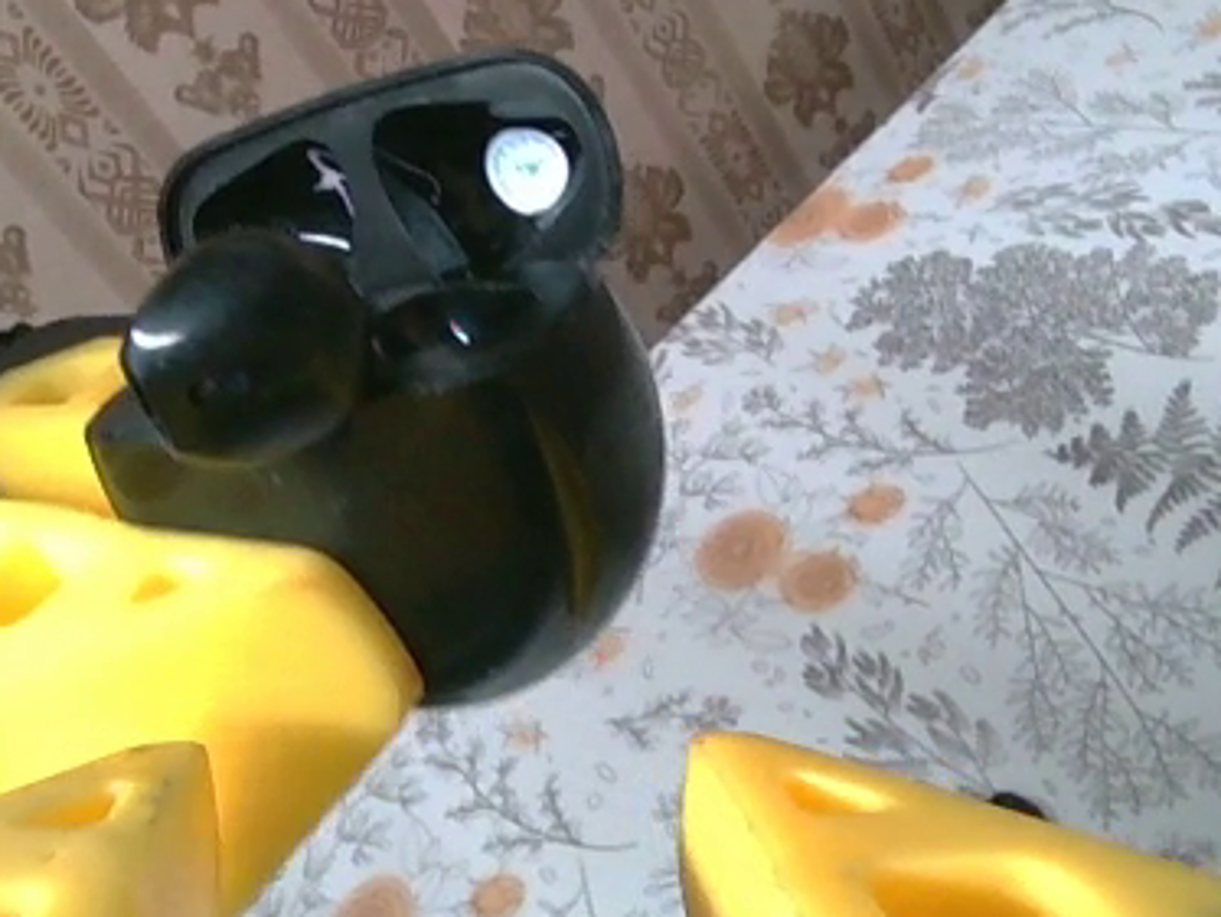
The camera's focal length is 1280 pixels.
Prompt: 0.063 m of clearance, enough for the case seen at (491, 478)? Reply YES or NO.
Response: YES.

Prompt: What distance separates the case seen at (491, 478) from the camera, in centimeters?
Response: Roughly 8.7 cm.

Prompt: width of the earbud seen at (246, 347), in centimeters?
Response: Roughly 1.6 cm.

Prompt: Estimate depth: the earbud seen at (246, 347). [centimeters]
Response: Roughly 8.1 cm.

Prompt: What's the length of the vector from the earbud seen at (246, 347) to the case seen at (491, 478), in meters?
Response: Roughly 0.019 m.

